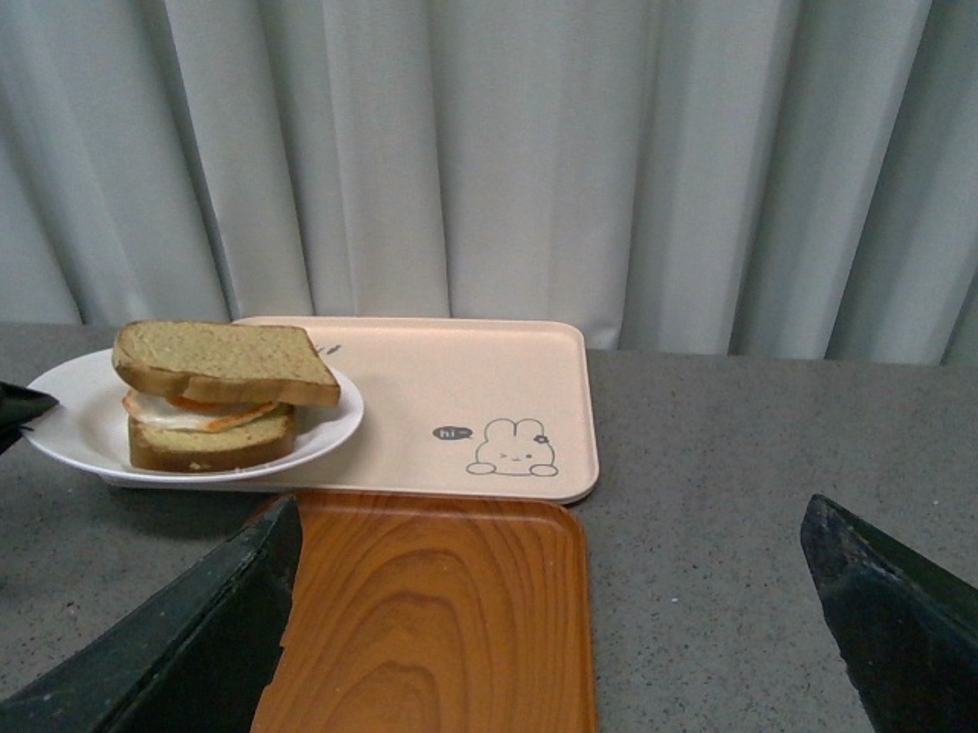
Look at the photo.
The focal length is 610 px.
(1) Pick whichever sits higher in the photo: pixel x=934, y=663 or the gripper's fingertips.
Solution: In the photo, the gripper's fingertips appear higher than pixel x=934, y=663.
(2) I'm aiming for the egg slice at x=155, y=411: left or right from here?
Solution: It's left for the egg slice at x=155, y=411.
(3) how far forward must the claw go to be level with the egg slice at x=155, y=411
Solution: Looks like 10.5 in.
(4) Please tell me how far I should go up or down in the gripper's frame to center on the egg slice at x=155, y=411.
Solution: The up/down offset of the egg slice at x=155, y=411 from the tool axis, in the tool frame, is 6.2 in down.
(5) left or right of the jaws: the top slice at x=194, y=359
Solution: Should be left.
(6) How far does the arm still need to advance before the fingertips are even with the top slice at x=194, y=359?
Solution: That'd be 11.6 in.
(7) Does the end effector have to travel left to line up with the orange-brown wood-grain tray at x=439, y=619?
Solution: yes
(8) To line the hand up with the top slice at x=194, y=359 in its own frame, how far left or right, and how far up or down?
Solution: The alignment correction needed for the top slice at x=194, y=359 in the tool frame is 8.4 in to the left and 5.3 in down.
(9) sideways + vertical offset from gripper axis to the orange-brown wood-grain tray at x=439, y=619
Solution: Move 1.5 in to the left and 8.9 in down.
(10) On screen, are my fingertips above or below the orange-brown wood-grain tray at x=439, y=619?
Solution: The fingertips appear above the orange-brown wood-grain tray at x=439, y=619 in the photo.
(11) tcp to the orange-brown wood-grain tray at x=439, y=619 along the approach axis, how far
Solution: Estimated 6.0 in.
